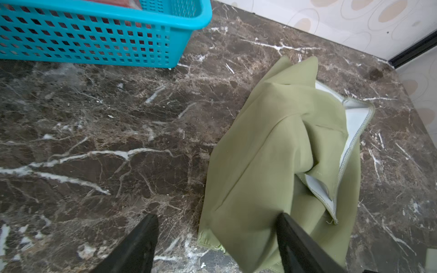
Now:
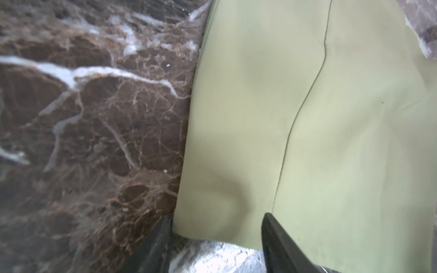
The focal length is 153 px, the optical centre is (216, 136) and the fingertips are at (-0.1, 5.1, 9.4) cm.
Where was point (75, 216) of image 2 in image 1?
[127, 218]
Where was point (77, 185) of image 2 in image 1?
[128, 203]
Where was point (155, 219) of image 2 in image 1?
[163, 219]
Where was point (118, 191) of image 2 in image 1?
[146, 206]
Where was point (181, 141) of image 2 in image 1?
[175, 179]
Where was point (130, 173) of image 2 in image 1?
[151, 197]
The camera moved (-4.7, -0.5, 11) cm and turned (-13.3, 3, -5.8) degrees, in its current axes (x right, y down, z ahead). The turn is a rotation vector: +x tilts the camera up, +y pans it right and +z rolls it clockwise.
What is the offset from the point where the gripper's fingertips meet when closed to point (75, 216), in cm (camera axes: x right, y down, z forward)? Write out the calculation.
In image 1: (127, 218)
Lens distortion: small, but non-square pixels can throw off triangulation
Depth by eye ≈ 8.3 cm
Right of the camera ≈ -7.7 cm
Down from the camera ≈ 4.0 cm
Offset = (right, down, depth) - fingertips = (-7.7, 4.0, 8.3) - (-0.1, 5.1, 9.4) = (-7.6, -1.1, -1.1) cm
If I closed now, would that point be between the fingertips? no
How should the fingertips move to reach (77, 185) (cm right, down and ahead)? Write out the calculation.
In image 1: (128, 203)
Lens distortion: small
Without the rotation = (128, 203) rotated by (13.3, -3, 5.8) degrees = (119, 156)
Disparity in x = 119 - 77 = 42 px
Pixels from centre = 119 - 216 = -97 px
Depth = (focal length · move right - pixels from centre · move ahead) / disparity = (153 · (-4.7) - (-97) · 11) / 42 = (-719.1 - (-1067)) / 42 = 347.9 / 42 = 8.3 cm
Right of the camera ≈ -7.5 cm
Down from the camera ≈ 2.5 cm
Offset = (right, down, depth) - fingertips = (-7.5, 2.5, 8.3) - (-0.1, 5.1, 9.4) = (-7.4, -2.6, -1.1) cm
If I closed now, would that point be between the fingertips? no
